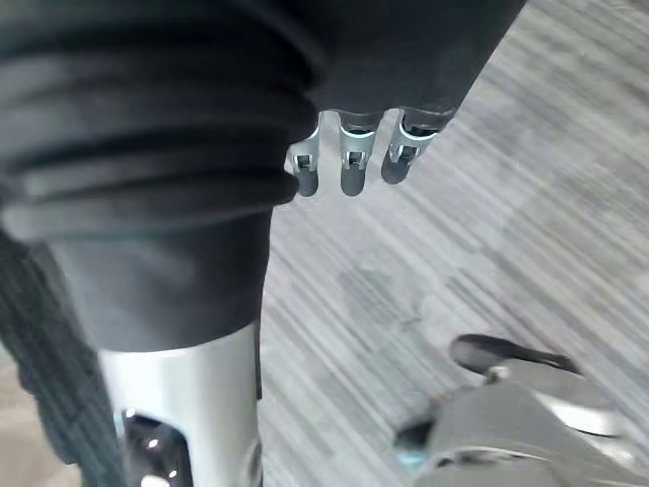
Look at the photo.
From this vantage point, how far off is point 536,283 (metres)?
0.522
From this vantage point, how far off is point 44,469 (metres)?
0.549
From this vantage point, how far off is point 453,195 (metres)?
0.571
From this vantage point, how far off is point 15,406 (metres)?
0.594
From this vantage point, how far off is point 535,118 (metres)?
0.521
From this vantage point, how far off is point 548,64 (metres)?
0.517
